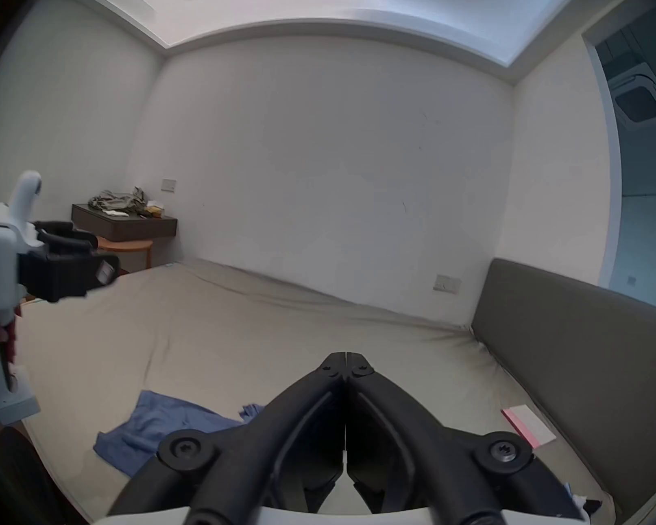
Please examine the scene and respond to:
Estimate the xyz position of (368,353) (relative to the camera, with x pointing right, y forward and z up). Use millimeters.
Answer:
(159, 874, -367)

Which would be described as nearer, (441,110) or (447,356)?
(447,356)

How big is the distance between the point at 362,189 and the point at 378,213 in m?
0.180

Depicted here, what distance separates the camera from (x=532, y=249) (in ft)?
2.917

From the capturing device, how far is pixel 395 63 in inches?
45.43

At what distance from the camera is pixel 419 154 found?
124.9cm

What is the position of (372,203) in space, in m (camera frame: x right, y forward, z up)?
(0.265, 1.343, 0.355)

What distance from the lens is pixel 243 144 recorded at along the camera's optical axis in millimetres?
1409

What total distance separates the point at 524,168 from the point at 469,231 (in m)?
0.568

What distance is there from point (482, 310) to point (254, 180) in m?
1.691

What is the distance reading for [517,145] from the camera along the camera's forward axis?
1.056 metres

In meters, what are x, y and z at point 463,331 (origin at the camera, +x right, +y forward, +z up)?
(0.846, 1.250, -0.441)

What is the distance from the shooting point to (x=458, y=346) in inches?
40.56

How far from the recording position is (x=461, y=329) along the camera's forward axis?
1.269 metres

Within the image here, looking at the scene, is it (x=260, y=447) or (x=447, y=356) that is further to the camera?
(x=447, y=356)

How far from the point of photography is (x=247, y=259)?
152.5 cm

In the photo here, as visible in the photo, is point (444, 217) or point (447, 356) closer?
point (447, 356)

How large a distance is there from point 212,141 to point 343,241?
123.6cm

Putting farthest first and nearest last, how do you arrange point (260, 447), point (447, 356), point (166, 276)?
point (166, 276), point (447, 356), point (260, 447)

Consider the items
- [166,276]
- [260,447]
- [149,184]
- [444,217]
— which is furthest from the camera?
[149,184]

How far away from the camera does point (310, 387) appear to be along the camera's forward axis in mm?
82

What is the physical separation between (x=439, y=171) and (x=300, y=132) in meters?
0.920

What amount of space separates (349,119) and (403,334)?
131.2 centimetres
